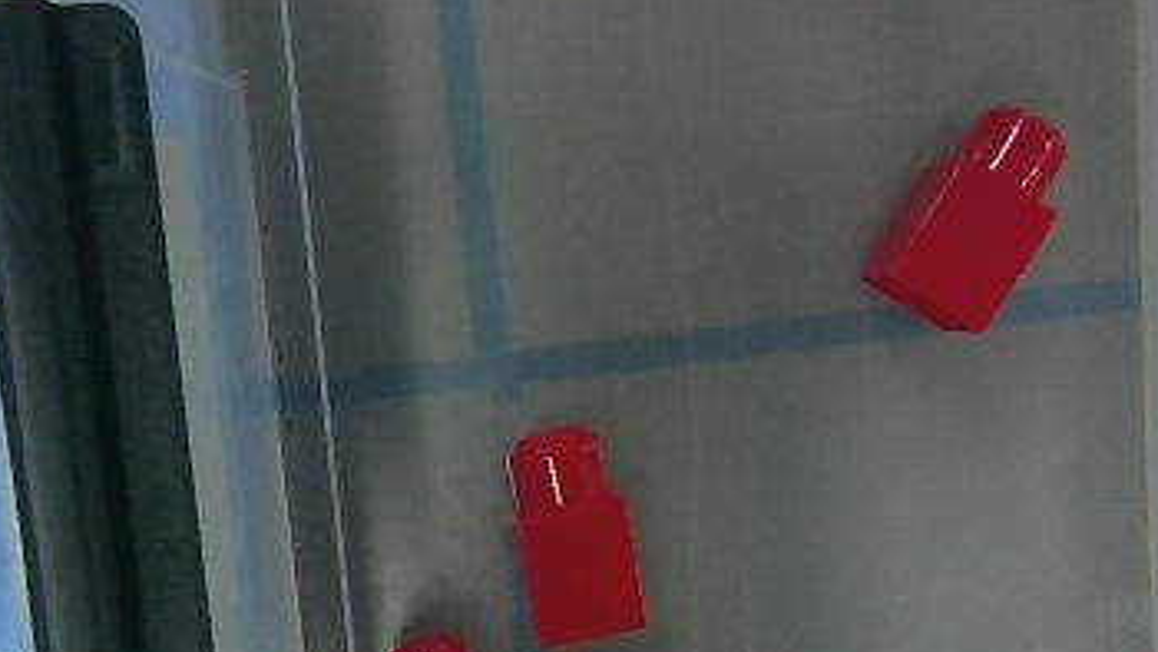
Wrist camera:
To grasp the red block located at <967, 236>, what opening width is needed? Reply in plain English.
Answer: Width-wise, the red block located at <967, 236> comes in at 4cm.
